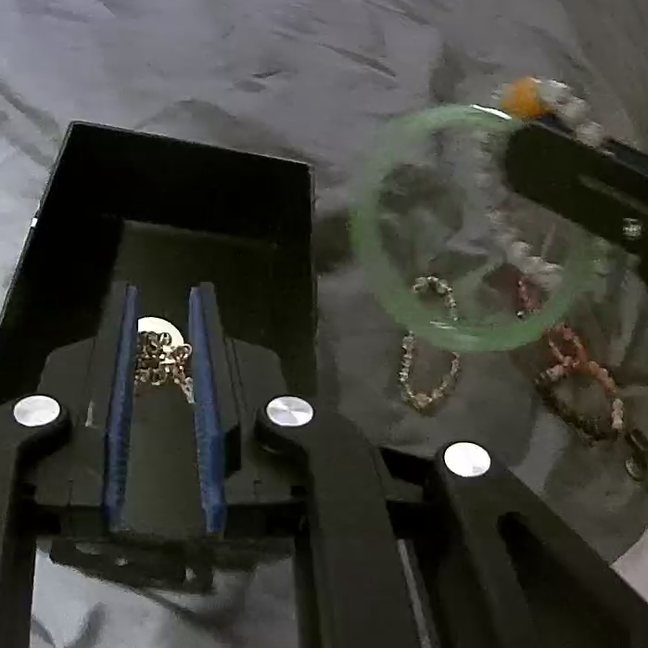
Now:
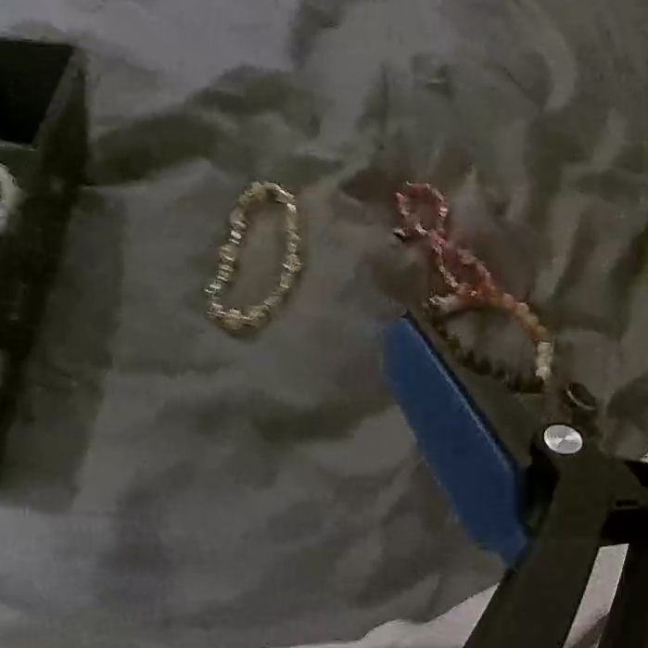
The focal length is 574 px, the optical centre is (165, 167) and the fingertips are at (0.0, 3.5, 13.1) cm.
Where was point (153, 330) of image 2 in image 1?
[366, 415]
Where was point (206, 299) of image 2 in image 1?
[400, 386]
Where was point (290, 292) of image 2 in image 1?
[457, 375]
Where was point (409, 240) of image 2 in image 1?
[528, 322]
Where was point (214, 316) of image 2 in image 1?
[407, 399]
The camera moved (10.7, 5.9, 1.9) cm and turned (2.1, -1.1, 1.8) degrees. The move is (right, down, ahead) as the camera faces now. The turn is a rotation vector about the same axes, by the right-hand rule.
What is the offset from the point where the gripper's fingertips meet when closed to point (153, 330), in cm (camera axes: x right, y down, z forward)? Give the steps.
Same point in image 1: (366, 415)
Lens distortion: too large to triangulate
Depth ≈ 21.7 cm
Right of the camera = (x − centre x) × depth / focal length = (153 − 165) × 21.7 / 574 = -0.5 cm
Down from the camera = (y − centre y) × depth / focal length = (330 − 167) × 21.7 / 574 = 6.2 cm
From the fingertips = (right, down, depth) − fingertips = (-0.5, 6.2, 21.7) − (0.0, 3.5, 13.1) = (-0.5, 2.7, 8.6) cm
Is that point where the fingertips would close? no
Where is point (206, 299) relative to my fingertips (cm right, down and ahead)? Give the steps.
Same point in image 1: (400, 386)
Lens distortion: too large to triangulate
Depth ≈ 22.8 cm
Right of the camera ≈ 1.6 cm
Down from the camera ≈ 5.4 cm
From the fingertips = (right, down, depth) − fingertips = (1.6, 5.4, 22.8) − (0.0, 3.5, 13.1) = (1.6, 1.9, 9.7) cm
Is that point where the fingertips would close? no
